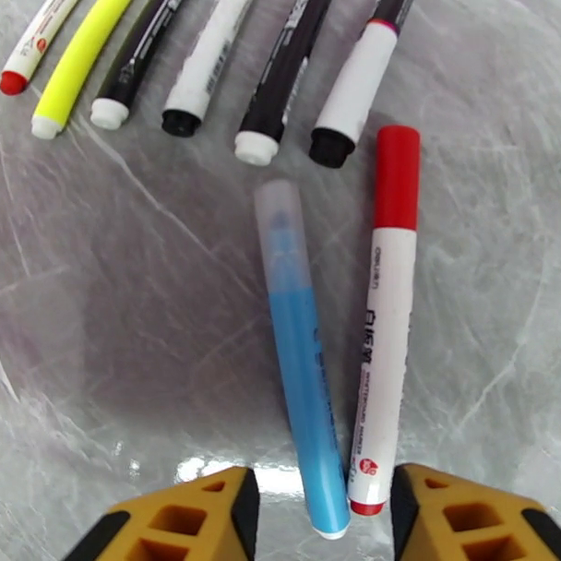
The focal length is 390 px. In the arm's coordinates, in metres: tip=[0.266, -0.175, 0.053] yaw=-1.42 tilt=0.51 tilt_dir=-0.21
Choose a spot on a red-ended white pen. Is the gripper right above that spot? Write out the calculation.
Red-ended white pen: pixel (399, 143)
Going straight down, the gripper lands at: (314, 433)
Offset right in the image ≈ 0.028 m
Offset up in the image ≈ 0.100 m
Image right, in the arm's axes = (cos(yaw), sin(yaw)) = (cos(-1.42), sin(-1.42)) = (0.150, -0.989)
Image up, in the arm's axes = (-sin(yaw), cos(yaw)) = (0.989, 0.150)
Move = offset right × image right + offset up × image up = 0.028 × (0.150, -0.989) + 0.100 × (0.989, 0.150) = (0.103, -0.013) m
Target = tip + move = (0.266, -0.175) + (0.103, -0.013) = (0.369, -0.188) m
Length of the move = √(0.103² + (-0.013)²) = 0.104 m
Lined up (within 0.02 m)? 0.104 ≥ 0.02, so no
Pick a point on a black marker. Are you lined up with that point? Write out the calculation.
Black marker: pixel (266, 119)
Going straight down, the gripper lands at: (314, 433)
Offset right in the image ≈ -0.017 m
Offset up in the image ≈ 0.105 m
Image right, in the arm's axes = (cos(yaw), sin(yaw)) = (cos(-1.42), sin(-1.42)) = (0.150, -0.989)
Image up, in the arm's axes = (-sin(yaw), cos(yaw)) = (0.989, 0.150)
Move = offset right × image right + offset up × image up = -0.017 × (0.150, -0.989) + 0.105 × (0.989, 0.150) = (0.101, 0.033) m
Target = tip + move = (0.266, -0.175) + (0.101, 0.033) = (0.367, -0.142) m
Length of the move = √(0.101² + 0.033²) = 0.106 m
Lined up (within 0.02 m)? 0.106 ≥ 0.02, so no
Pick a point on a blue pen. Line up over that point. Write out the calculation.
Blue pen: pixel (276, 199)
Going straight down, the gripper lands at: (314, 433)
Offset right in the image ≈ -0.013 m
Offset up in the image ≈ 0.078 m
Image right, in the arm's axes = (cos(yaw), sin(yaw)) = (cos(-1.42), sin(-1.42)) = (0.150, -0.989)
Image up, in the arm's axes = (-sin(yaw), cos(yaw)) = (0.989, 0.150)
Move = offset right × image right + offset up × image up = -0.013 × (0.150, -0.989) + 0.078 × (0.989, 0.150) = (0.075, 0.025) m
Target = tip + move = (0.266, -0.175) + (0.075, 0.025) = (0.341, -0.150) m
Length of the move = √(0.075² + 0.025²) = 0.079 m
Lined up already (within 0.02 m)? 0.079 ≥ 0.02, so no
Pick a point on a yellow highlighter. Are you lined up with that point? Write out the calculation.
Yellow highlighter: pixel (64, 89)
Going straight down, the gripper lands at: (314, 433)
Offset right in the image ≈ -0.099 m
Offset up in the image ≈ 0.124 m
Image right, in the arm's axes = (cos(yaw), sin(yaw)) = (cos(-1.42), sin(-1.42)) = (0.150, -0.989)
Image up, in the arm's axes = (-sin(yaw), cos(yaw)) = (0.989, 0.150)
Move = offset right × image right + offset up × image up = -0.099 × (0.150, -0.989) + 0.124 × (0.989, 0.150) = (0.108, 0.117) m
Target = tip + move = (0.266, -0.175) + (0.108, 0.117) = (0.374, -0.058) m
Length of the move = √(0.108² + 0.117²) = 0.159 m
Lined up (within 0.02 m)? 0.159 ≥ 0.02, so no
